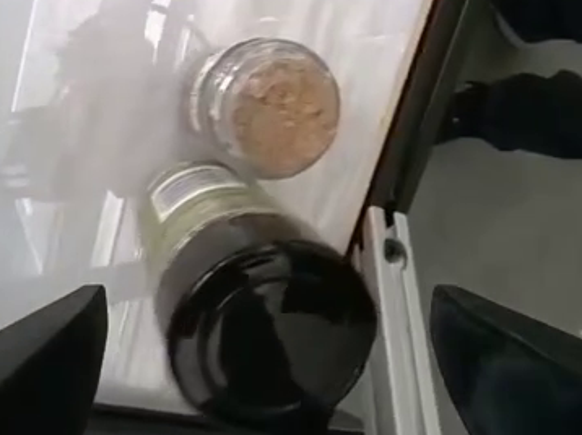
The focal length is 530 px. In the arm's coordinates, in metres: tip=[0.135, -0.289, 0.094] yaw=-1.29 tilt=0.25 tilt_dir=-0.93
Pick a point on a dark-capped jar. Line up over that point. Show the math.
Dark-capped jar: at (262, 322)
Spot straight below the gripper: (274, 312)
Gap right in the picture ≈ -0.004 m
Gap up in the picture ≈ 0.001 m
Picture right, in the arm's axes = (cos(yaw), sin(yaw)) = (cos(-1.29), sin(-1.29)) = (0.277, -0.961)
Picture up, in the arm's axes = (-sin(yaw), cos(yaw)) = (0.961, 0.277)
Move = gap right × picture right + gap up × picture up = -0.004 × (0.277, -0.961) + 0.001 × (0.961, 0.277) = (0.000, 0.004) m
Goal = tip + move = (0.135, -0.289) + (0.000, 0.004) = (0.135, -0.285) m
Distance to move = √(0.000² + 0.004²) = 0.004 m
Already lined up (within 0.02 m)? 0.004 < 0.02, so yes
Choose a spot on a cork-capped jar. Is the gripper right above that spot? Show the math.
Cork-capped jar: at (262, 83)
Spot straight below the gripper: (274, 312)
Gap right in the picture ≈ 0.010 m, after correcting for the viewing angle (in raw pixels, the point is left of the landing spot)
Gap up in the picture ≈ 0.046 m
Picture right, in the arm's axes = (cos(yaw), sin(yaw)) = (cos(-1.29), sin(-1.29)) = (0.277, -0.961)
Picture up, in the arm's axes = (-sin(yaw), cos(yaw)) = (0.961, 0.277)
Move = gap right × picture right + gap up × picture up = 0.010 × (0.277, -0.961) + 0.046 × (0.961, 0.277) = (0.047, 0.003) m
Goal = tip + move = (0.135, -0.289) + (0.047, 0.003) = (0.182, -0.286) m
Distance to move = √(0.047² + 0.003²) = 0.047 m
Lined up (within 0.02 m)? 0.047 ≥ 0.02, so no
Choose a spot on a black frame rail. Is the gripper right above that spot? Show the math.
Black frame rail: at (413, 119)
Spot straight below the gripper: (274, 312)
Gap right in the picture ≈ 0.093 m
Gap up in the picture ≈ 0.030 m
Picture right, in the arm's axes = (cos(yaw), sin(yaw)) = (cos(-1.29), sin(-1.29)) = (0.277, -0.961)
Picture up, in the arm's axes = (-sin(yaw), cos(yaw)) = (0.961, 0.277)
Move = gap right × picture right + gap up × picture up = 0.093 × (0.277, -0.961) + 0.030 × (0.961, 0.277) = (0.055, -0.081) m
Goal = tip + move = (0.135, -0.289) + (0.055, -0.081) = (0.190, -0.370) m
Distance to move = √(0.055² + (-0.081)²) = 0.098 m
Lined up (within 0.02 m)? 0.098 ≥ 0.02, so no
